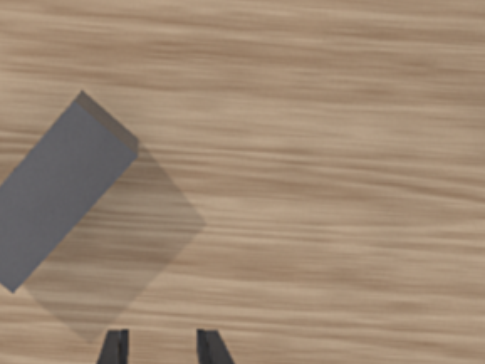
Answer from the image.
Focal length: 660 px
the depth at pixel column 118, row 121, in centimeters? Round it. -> About 20 cm
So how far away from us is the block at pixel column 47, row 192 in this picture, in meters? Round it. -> About 0.18 m
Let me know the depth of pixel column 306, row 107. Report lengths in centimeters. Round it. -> About 21 cm
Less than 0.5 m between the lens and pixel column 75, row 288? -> Yes
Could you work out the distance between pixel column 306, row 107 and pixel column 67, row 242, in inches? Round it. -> About 3 in
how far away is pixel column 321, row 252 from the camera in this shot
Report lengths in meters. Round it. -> About 0.23 m
